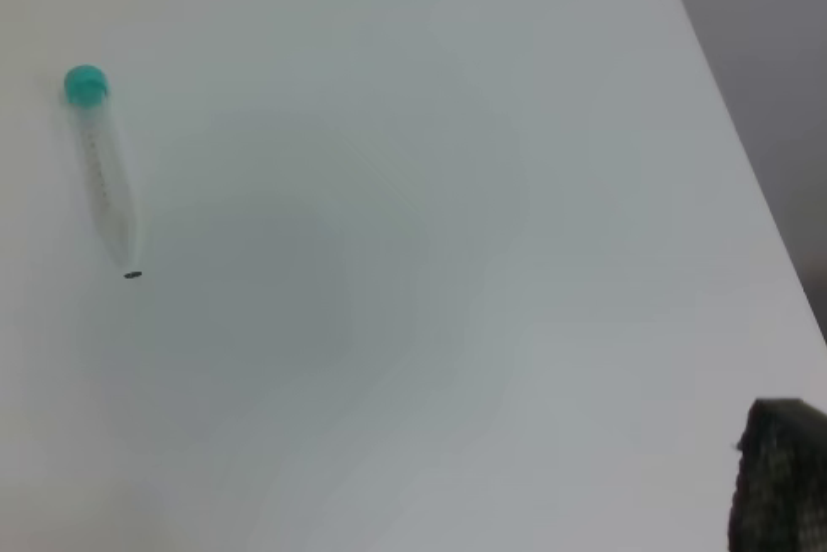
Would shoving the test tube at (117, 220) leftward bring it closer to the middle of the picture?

no

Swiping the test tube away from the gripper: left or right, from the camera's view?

left

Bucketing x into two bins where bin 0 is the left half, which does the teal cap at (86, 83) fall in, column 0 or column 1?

column 0

